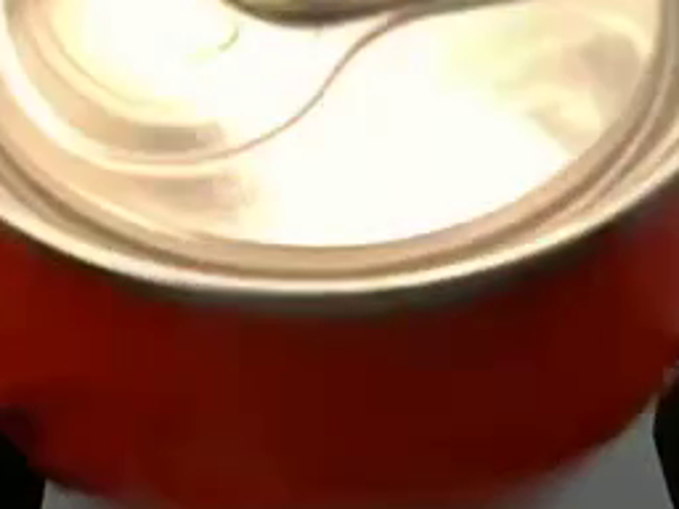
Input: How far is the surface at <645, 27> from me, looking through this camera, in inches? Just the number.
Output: 2.6
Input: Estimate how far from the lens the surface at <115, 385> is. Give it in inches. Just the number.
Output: 2.4
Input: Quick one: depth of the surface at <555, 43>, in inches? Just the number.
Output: 2.5
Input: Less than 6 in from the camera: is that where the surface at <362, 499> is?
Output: yes
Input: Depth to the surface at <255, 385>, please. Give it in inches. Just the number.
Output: 2.3
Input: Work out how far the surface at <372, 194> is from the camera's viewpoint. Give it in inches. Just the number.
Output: 2.3
